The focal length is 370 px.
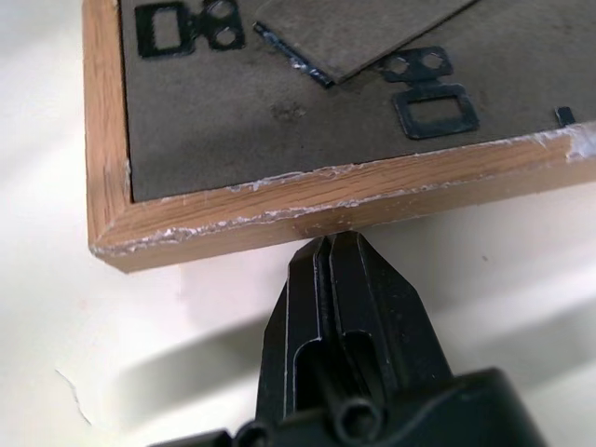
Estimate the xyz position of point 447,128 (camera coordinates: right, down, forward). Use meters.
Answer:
(0.039, -0.024, 0.093)

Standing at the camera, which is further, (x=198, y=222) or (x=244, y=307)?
(x=244, y=307)

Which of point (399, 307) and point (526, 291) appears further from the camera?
point (526, 291)

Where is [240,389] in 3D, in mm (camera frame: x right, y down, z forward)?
(-15, 47, 103)

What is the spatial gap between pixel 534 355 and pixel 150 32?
0.142m

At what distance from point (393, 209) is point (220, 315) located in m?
0.058

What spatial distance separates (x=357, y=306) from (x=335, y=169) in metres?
0.035

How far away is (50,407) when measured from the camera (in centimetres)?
10.0

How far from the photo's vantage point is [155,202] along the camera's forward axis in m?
0.083

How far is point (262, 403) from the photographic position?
2.43 inches

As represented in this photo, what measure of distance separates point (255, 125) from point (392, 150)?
1.36 inches

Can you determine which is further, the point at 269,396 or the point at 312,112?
the point at 312,112

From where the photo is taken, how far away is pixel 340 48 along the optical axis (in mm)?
102

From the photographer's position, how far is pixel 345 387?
0.060m

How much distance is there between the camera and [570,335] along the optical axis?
0.347 feet

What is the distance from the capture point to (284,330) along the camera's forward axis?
0.071 metres

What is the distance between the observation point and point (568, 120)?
96 millimetres

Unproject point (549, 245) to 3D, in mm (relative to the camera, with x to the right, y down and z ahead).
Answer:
(80, 7, 113)

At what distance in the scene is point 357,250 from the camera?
8.4 cm

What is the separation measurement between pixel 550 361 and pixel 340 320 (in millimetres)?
77

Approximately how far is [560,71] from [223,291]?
116mm
